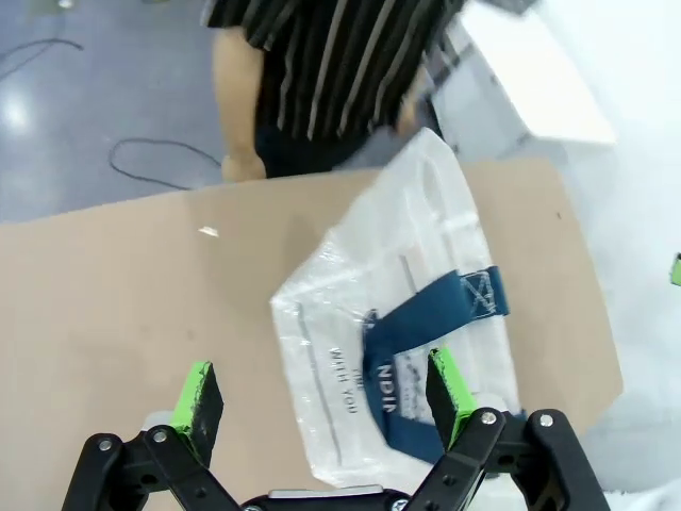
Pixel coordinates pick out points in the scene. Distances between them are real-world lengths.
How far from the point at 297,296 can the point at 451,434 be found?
39.8 cm

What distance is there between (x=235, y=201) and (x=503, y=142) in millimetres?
1397

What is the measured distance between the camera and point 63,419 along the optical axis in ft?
1.12

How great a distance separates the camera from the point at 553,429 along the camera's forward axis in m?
0.09

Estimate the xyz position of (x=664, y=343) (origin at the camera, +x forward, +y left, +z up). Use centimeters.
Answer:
(99.1, -109.0, -23.9)

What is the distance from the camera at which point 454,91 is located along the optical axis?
1675mm

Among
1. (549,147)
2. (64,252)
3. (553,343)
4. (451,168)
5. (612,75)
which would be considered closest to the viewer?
(451,168)

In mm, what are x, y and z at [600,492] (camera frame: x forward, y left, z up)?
(66, -59, -51)

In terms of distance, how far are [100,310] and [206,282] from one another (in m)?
0.14

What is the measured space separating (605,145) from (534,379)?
93.1 cm

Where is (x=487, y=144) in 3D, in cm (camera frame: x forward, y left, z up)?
(160.2, -63.5, 59.0)

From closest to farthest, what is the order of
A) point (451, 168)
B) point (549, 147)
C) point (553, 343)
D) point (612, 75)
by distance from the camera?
point (451, 168)
point (553, 343)
point (612, 75)
point (549, 147)

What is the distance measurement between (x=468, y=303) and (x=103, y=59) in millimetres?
2123

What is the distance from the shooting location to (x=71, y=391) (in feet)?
1.17

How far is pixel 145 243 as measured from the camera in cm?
44.1

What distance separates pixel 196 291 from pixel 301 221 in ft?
0.57

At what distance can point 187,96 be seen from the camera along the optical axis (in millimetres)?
1579

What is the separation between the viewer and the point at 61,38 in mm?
1401

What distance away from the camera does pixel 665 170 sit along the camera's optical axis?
92.5 centimetres

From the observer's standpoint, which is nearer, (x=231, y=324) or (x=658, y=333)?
(x=231, y=324)

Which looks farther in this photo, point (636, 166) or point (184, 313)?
point (636, 166)

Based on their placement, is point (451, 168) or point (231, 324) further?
point (231, 324)

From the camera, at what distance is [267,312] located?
47.6cm
